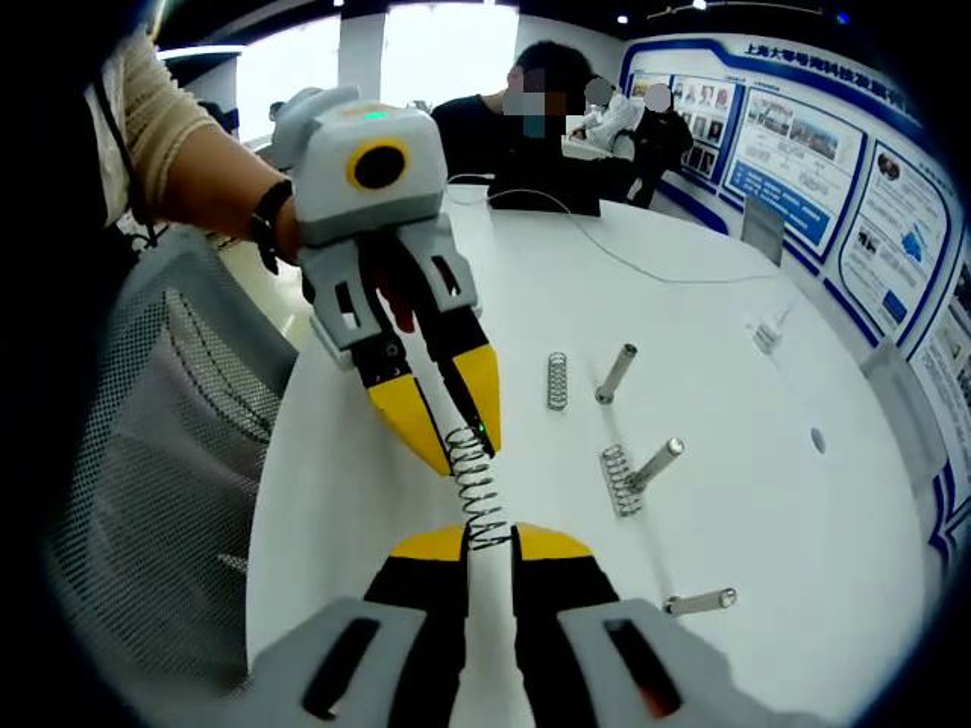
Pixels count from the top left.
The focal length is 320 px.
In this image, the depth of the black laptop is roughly 503 millimetres.
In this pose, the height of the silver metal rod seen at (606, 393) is 55 millimetres.
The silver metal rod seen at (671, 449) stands 57 millimetres high.
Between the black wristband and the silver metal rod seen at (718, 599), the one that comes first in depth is the silver metal rod.
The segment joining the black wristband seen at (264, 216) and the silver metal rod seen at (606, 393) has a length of 292 millimetres.
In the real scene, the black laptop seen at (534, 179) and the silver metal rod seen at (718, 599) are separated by 622 millimetres, point to point.
